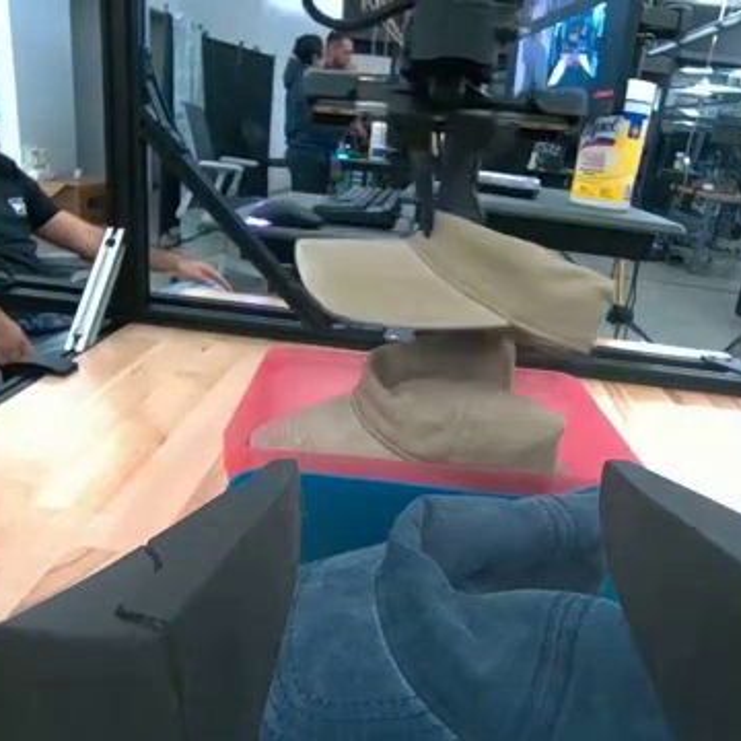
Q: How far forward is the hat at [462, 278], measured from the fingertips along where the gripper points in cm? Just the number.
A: 29
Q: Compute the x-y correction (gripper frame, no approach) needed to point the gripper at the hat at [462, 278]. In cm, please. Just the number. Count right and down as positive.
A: (3, 3)
